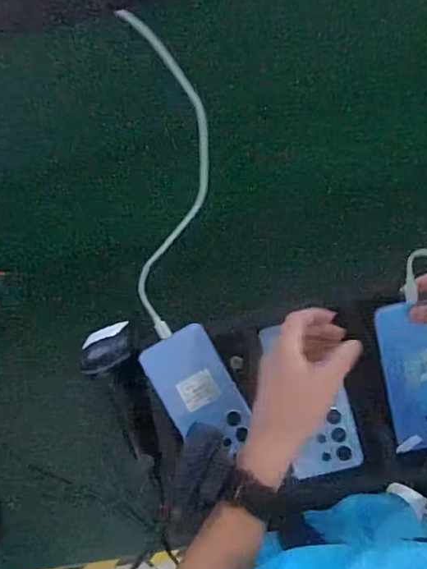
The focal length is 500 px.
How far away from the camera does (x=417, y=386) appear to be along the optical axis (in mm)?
501

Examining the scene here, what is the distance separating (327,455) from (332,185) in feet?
0.959

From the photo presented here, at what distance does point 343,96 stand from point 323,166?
0.235 ft

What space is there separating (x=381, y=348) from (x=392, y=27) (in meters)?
0.302

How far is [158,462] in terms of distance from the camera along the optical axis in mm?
550

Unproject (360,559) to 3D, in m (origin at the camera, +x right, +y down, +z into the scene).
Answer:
(0.094, 0.176, 0.310)

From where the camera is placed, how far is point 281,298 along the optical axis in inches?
22.42

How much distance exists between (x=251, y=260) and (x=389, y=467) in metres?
0.272

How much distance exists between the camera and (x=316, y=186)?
21.27 inches

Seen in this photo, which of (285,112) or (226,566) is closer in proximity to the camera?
(226,566)

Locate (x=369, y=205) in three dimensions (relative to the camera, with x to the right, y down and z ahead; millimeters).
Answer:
(169, -85, 535)

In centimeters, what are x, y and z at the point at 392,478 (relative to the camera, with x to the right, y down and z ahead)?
(19.2, 20.9, 52.2)

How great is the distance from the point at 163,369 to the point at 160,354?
1.7 cm

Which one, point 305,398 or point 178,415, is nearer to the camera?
point 305,398

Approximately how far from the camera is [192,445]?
543 millimetres

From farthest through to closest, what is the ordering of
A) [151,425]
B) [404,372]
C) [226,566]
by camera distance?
1. [151,425]
2. [404,372]
3. [226,566]

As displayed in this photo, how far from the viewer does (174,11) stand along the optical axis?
0.451m

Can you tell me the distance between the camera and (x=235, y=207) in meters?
0.545

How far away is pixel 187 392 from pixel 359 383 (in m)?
0.191

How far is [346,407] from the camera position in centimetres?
53.8

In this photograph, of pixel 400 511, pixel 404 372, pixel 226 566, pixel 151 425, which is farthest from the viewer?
pixel 151 425

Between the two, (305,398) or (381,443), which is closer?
(305,398)

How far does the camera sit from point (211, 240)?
55.4cm
